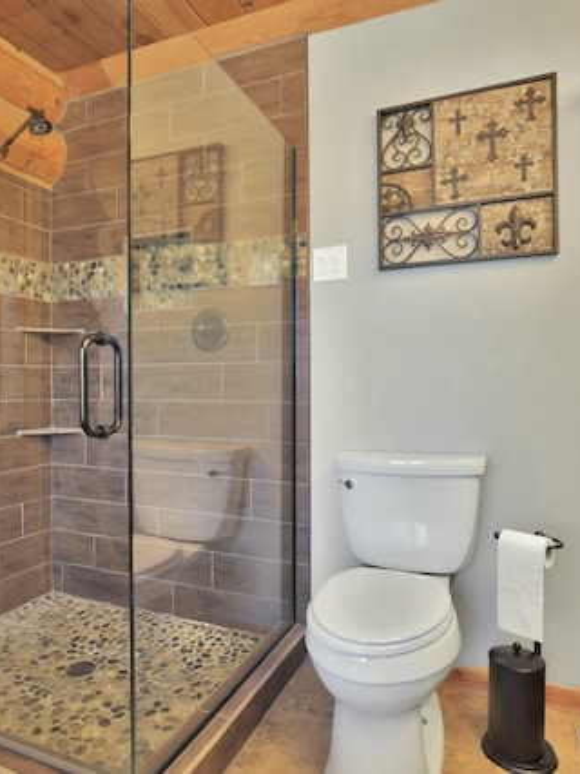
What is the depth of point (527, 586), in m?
1.427
